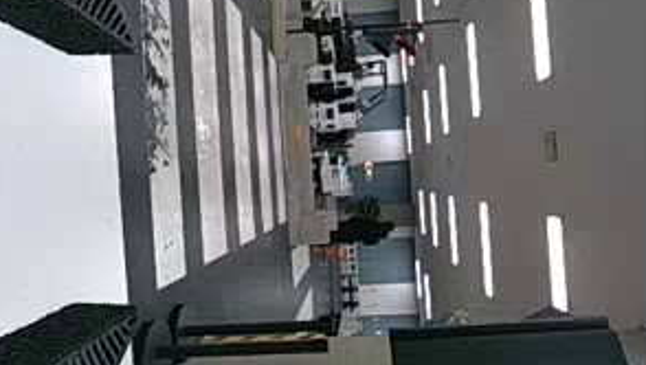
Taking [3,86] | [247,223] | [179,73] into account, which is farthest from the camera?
[247,223]

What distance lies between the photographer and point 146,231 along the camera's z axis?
2426mm

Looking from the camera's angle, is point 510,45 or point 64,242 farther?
point 510,45

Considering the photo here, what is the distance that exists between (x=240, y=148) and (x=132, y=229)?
2.193 metres

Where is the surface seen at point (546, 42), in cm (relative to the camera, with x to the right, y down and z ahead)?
(184.6, -116.0, 398.2)

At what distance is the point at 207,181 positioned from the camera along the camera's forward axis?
3.412 meters

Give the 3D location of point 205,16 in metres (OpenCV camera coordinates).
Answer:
(-0.899, -1.268, 3.592)

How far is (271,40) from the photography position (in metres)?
6.347

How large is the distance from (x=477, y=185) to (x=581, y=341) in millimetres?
5409

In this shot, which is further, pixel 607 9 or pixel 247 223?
pixel 247 223

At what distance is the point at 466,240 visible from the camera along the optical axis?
7634mm

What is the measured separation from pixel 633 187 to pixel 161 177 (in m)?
2.752

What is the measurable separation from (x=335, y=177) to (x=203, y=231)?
6.485 metres

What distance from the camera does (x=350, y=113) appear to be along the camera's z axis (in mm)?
10126

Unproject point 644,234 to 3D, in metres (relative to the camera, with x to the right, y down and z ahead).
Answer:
(1.852, 0.297, 2.791)

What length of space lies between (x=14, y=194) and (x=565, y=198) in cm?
402.7

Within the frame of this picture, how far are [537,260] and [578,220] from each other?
1.037 metres

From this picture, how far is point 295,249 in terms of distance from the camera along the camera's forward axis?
7.291m

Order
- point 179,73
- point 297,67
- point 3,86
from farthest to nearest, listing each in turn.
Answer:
point 297,67 > point 179,73 > point 3,86

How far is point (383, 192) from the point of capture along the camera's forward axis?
11.636 m

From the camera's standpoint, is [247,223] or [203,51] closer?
[203,51]

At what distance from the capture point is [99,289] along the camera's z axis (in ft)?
2.116

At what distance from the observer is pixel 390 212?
1159.7 cm
